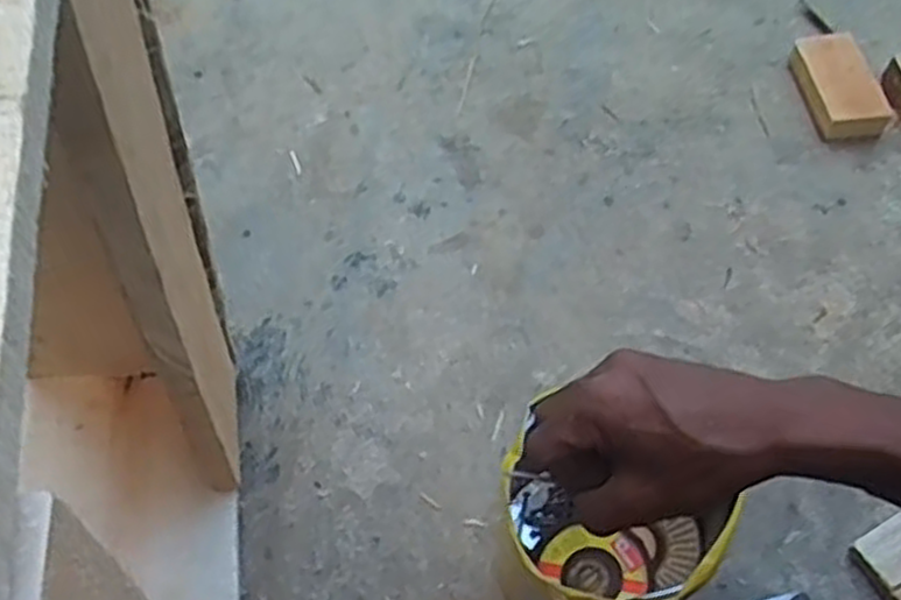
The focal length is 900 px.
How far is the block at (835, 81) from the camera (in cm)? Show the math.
Edge pixels: (813, 36), (864, 140)
True span ≈ 11.3 cm
Span in pixels = √((864 − 813)² + (140 − 36)²) = 116 px
Distance = focal length × true span ÷ span in pixels = 900 × 11.3 ÷ 116 = 87.7 cm
